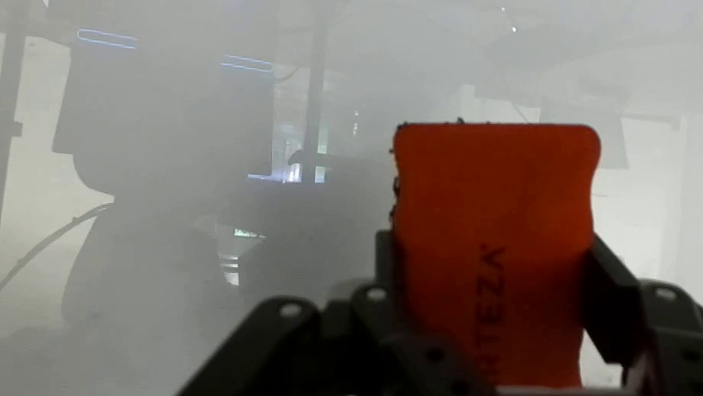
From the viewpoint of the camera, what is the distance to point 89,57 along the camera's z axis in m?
0.244

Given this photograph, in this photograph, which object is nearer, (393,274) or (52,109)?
(393,274)

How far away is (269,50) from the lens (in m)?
0.264

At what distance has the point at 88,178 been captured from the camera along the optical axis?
0.776 ft

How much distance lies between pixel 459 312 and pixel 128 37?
0.618 feet

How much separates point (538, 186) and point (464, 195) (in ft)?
0.066

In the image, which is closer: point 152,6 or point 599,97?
point 152,6

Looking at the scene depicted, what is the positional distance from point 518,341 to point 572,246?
0.100 feet

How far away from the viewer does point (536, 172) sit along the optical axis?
0.490ft

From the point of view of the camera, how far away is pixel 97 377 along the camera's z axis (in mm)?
233

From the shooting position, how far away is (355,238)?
0.865 feet

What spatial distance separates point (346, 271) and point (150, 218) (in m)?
0.089

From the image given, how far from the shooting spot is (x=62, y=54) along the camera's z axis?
0.791 feet

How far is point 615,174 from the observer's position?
0.287 m

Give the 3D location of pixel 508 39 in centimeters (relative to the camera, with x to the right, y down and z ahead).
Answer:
(8.0, -8.1, 28.1)

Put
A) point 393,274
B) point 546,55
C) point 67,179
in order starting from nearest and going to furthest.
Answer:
1. point 393,274
2. point 67,179
3. point 546,55

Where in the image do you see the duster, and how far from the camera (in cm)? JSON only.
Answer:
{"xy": [495, 185], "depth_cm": 15.1}

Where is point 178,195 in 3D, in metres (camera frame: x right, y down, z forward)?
(-0.074, -0.001, 0.245)
